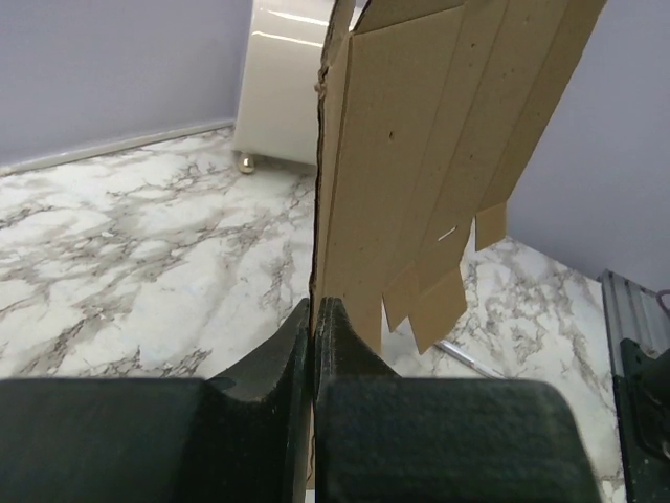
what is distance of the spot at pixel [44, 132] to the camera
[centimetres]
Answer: 50.7 centimetres
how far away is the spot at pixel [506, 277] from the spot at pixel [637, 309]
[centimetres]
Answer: 24.3 centimetres
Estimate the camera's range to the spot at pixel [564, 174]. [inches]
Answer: 27.9 inches
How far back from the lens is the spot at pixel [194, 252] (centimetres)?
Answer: 45.1 centimetres
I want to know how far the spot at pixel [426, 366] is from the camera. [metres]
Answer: 0.421 metres
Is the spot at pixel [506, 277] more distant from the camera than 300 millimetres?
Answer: yes
